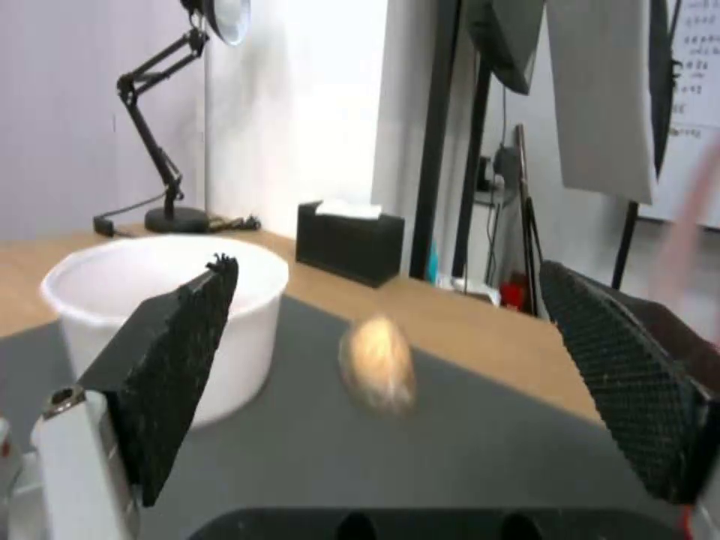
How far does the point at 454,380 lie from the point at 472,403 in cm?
4.0

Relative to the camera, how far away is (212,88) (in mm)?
1015

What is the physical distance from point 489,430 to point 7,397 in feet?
1.64

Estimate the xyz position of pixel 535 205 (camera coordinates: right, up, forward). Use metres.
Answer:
(1.317, 0.376, 2.734)

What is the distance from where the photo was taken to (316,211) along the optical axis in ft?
2.48

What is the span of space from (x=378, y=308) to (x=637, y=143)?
4.260ft

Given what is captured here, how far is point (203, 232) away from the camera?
88.6 cm

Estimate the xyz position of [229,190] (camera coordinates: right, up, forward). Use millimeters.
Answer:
(-380, 175, 1039)

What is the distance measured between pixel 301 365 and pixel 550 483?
0.951 ft

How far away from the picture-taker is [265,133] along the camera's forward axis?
37.75 inches

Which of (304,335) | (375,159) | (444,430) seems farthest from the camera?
(375,159)

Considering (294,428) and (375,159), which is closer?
(294,428)

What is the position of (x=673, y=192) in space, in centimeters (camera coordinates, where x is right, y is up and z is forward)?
(185.7, 35.3, 213.3)

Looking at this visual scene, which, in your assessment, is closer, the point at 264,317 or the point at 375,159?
the point at 264,317

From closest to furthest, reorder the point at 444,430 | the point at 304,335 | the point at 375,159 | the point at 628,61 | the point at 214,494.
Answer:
the point at 214,494, the point at 444,430, the point at 304,335, the point at 375,159, the point at 628,61

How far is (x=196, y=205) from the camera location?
1.05 meters

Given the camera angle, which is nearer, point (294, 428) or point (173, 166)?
point (294, 428)

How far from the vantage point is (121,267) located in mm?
439

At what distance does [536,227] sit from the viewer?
2723mm

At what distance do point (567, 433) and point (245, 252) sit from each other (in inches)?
16.91

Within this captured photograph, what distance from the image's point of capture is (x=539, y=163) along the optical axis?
2.67m

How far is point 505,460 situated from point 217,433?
28.6 cm

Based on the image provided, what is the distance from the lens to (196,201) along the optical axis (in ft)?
3.46
